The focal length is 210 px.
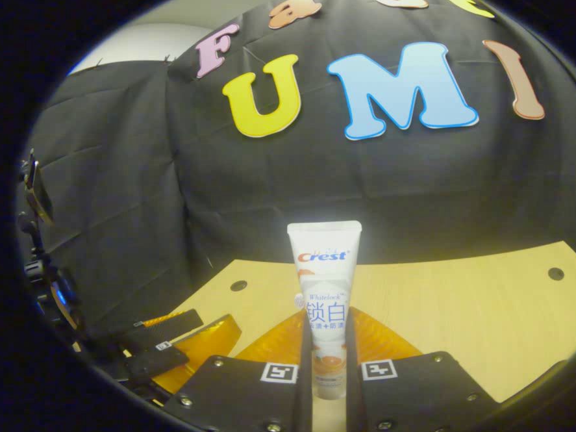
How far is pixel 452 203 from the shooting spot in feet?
1.358

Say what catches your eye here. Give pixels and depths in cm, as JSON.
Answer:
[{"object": "desktop", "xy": [462, 316], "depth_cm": 25.2}, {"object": "white toothpaste tube", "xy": [325, 270], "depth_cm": 10.7}]

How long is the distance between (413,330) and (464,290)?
0.164 m

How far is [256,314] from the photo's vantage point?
0.460 m

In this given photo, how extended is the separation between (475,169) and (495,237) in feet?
0.714

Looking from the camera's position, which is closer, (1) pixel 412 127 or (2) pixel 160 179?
(1) pixel 412 127

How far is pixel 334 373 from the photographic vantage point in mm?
116

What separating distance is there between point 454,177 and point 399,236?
9.28 inches

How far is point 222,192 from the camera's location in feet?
2.641

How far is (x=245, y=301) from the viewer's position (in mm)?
529

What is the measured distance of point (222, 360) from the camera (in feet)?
0.227

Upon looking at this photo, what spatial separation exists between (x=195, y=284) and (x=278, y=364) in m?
1.142

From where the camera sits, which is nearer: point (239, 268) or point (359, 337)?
point (359, 337)

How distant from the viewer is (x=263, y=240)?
79.2 centimetres

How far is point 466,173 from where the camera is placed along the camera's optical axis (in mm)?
371

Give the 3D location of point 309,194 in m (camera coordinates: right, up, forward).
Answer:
(0.064, 0.075, 0.643)

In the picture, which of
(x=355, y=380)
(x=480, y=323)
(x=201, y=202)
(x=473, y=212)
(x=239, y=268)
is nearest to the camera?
(x=355, y=380)

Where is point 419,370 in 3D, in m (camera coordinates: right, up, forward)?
(0.047, -0.067, 0.049)
